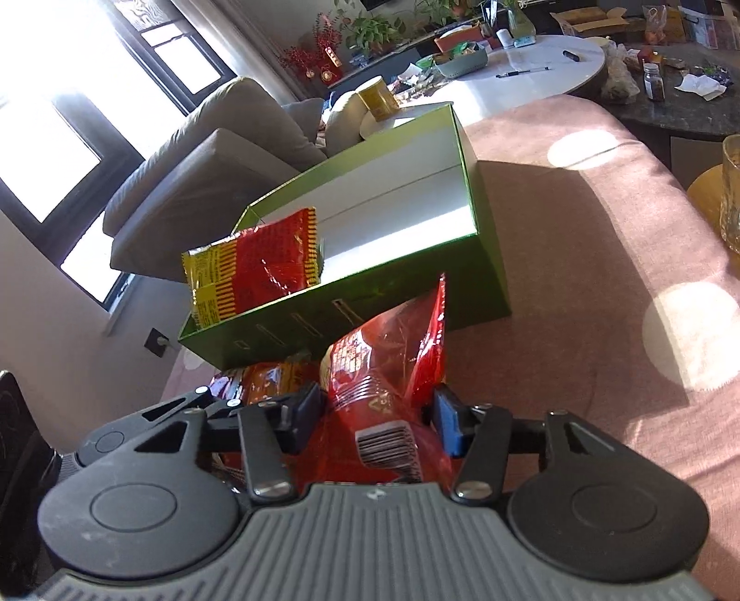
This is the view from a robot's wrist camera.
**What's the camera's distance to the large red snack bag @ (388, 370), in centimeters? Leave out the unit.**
13.0

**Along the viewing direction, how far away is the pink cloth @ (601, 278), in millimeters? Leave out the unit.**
175

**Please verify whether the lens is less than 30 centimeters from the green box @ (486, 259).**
Yes

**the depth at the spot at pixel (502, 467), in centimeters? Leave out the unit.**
6.2

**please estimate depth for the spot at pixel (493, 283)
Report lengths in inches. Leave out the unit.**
7.1

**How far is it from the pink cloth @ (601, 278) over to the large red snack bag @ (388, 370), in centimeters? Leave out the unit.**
14.7

